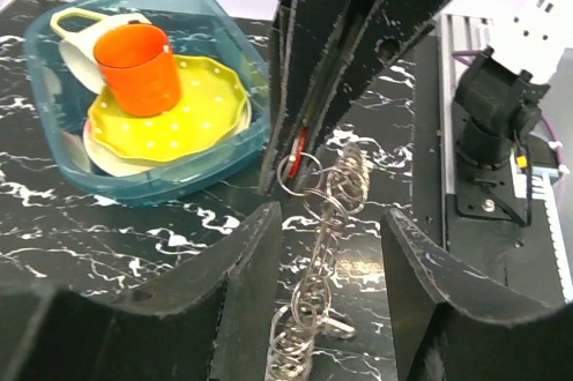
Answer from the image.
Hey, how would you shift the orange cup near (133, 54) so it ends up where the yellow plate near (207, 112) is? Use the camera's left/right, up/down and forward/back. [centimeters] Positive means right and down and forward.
[8.8, 7.1, 2.2]

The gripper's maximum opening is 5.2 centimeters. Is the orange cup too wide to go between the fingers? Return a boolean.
true

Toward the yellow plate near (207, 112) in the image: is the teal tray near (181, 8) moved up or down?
down

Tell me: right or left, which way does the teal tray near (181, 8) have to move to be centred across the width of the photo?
right

